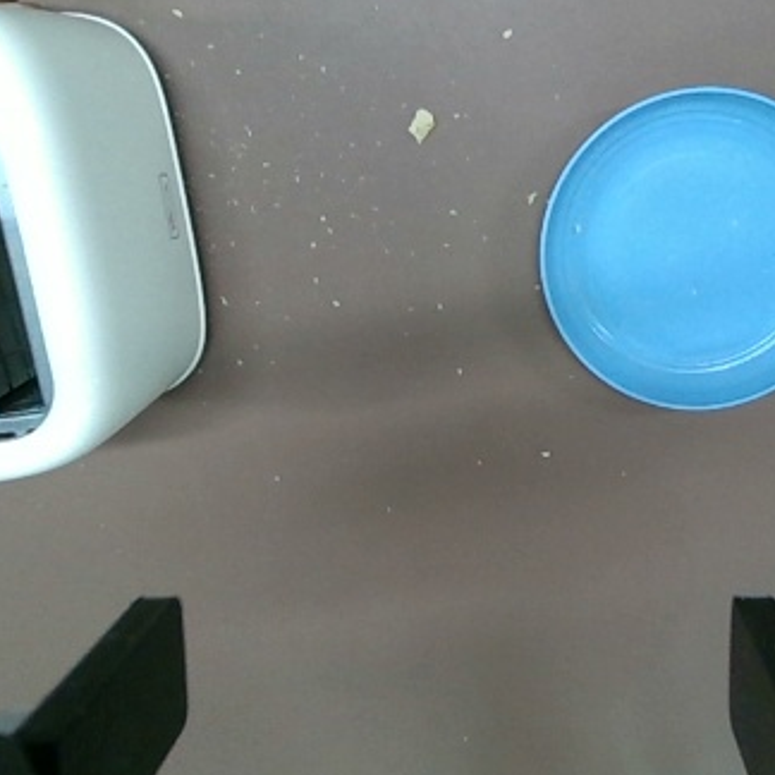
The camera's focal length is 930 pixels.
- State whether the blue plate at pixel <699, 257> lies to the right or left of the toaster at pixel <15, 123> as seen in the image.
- Right
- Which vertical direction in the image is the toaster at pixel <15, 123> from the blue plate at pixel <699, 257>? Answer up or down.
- Up
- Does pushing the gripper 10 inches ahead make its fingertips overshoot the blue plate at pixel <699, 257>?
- No
